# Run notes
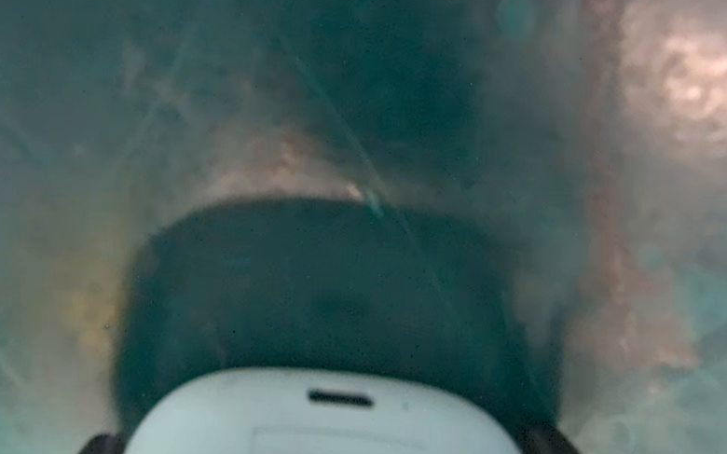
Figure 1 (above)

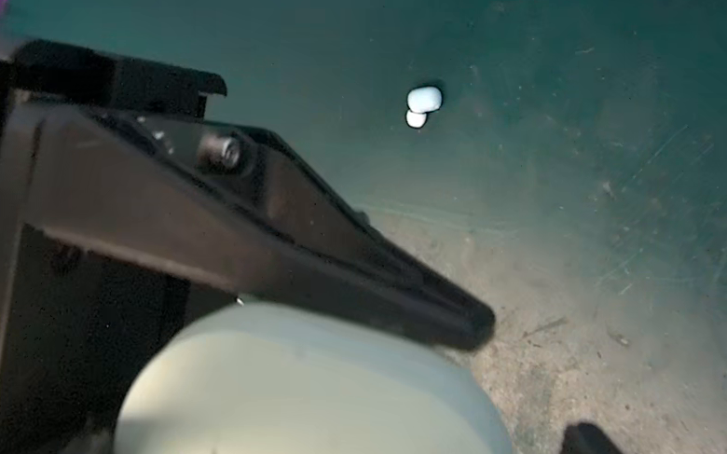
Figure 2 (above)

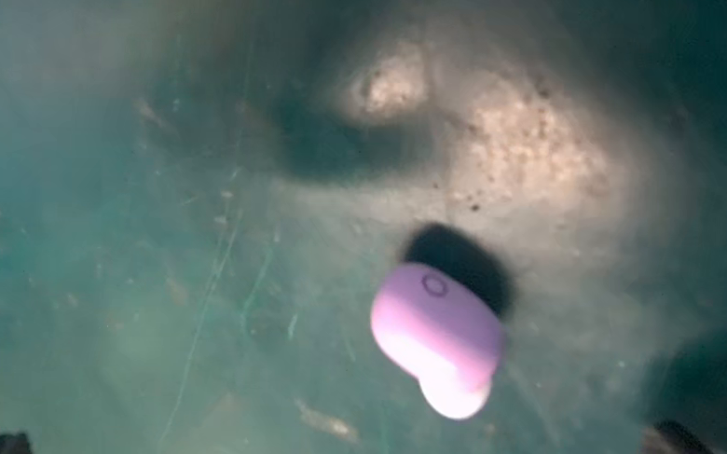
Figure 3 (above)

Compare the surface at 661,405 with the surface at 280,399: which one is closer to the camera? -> The surface at 661,405
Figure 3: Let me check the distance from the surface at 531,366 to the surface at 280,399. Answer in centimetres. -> 6.3 centimetres
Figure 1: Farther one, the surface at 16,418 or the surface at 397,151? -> The surface at 16,418
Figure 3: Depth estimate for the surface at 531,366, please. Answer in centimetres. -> 11.7 centimetres
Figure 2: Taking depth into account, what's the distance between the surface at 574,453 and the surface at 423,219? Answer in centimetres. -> 31.7 centimetres
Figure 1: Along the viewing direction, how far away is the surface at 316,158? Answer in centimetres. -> 7.3 centimetres
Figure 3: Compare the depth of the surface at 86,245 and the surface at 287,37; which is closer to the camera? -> The surface at 287,37
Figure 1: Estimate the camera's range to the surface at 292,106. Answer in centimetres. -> 6.9 centimetres
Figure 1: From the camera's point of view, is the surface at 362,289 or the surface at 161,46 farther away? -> The surface at 362,289
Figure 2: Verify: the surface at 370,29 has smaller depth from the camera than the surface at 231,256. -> No
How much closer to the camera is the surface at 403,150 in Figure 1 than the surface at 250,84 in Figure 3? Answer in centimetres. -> 3.6 centimetres
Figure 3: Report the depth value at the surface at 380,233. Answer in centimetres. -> 11.5 centimetres
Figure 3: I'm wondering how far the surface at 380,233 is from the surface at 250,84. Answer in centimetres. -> 3.4 centimetres
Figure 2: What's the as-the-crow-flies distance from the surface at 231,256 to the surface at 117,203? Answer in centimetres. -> 2.2 centimetres
